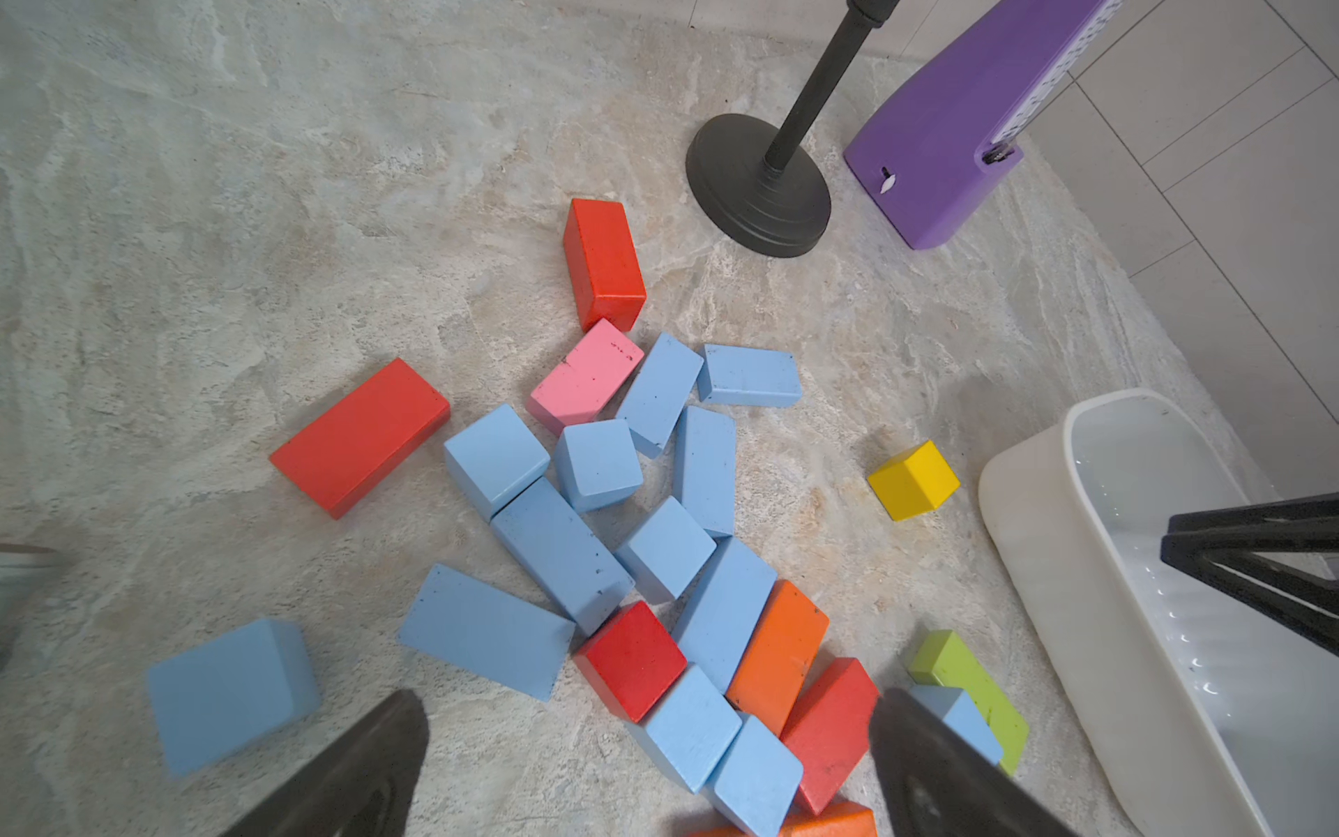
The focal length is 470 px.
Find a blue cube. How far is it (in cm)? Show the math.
Position in the image: (495, 451)
Edge pixels: (468, 426), (521, 492)
Size in the image = √((521 - 468)² + (492 - 426)²) = 85 px
True size ≈ 3.1 cm
Distance from the camera = focal length × true size / size in the image = 470 × 3.1 / 85 = 17.1 cm
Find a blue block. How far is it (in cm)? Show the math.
Position in the image: (230, 690)
Edge pixels: (208, 641), (253, 740)
Size in the image = √((253 - 208)² + (740 - 641)²) = 109 px
True size ≈ 2.9 cm
Distance from the camera = focal length × true size / size in the image = 470 × 2.9 / 109 = 12.5 cm
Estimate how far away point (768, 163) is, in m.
0.318
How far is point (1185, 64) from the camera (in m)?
0.459
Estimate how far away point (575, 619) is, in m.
0.183
